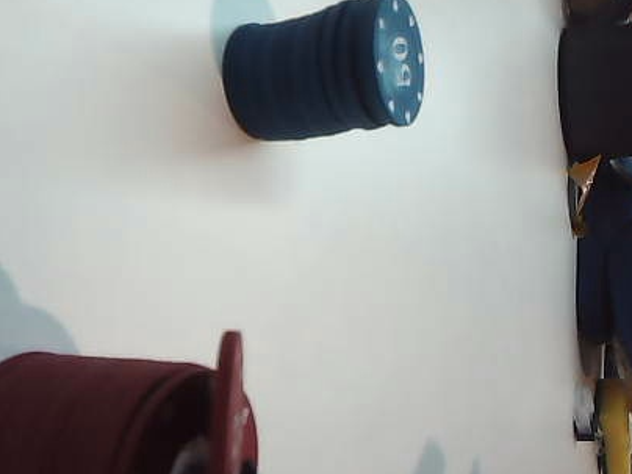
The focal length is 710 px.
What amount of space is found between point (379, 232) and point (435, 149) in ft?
0.303

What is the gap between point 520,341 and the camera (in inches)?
22.32

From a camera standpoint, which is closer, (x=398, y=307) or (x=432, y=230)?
(x=398, y=307)

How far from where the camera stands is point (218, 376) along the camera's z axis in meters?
0.105

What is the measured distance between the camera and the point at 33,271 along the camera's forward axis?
15.9 centimetres

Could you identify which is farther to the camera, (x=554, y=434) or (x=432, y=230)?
(x=554, y=434)

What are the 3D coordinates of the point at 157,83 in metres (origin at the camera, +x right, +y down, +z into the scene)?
(-0.044, -0.043, 0.195)

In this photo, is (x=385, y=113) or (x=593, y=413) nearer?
(x=385, y=113)

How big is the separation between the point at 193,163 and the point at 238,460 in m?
0.124

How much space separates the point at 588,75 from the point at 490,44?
10.48 inches

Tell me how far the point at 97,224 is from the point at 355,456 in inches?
6.93

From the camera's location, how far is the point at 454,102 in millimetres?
430

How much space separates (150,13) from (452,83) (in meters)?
0.268

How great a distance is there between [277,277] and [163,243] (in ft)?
0.203

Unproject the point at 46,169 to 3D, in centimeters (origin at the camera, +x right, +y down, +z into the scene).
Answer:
(-6.3, -1.6, 16.2)

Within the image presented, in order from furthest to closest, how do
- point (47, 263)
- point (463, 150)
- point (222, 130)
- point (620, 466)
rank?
point (620, 466) → point (463, 150) → point (222, 130) → point (47, 263)

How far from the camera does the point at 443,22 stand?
0.414 meters

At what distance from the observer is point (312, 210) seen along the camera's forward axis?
273 mm

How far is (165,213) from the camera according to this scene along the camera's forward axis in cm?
19.8

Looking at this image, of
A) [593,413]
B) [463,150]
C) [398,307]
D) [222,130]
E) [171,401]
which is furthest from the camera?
[593,413]

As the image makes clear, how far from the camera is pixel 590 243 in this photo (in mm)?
801

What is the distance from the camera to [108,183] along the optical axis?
180 mm

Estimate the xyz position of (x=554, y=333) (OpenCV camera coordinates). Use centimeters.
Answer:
(22.3, 9.0, 68.2)
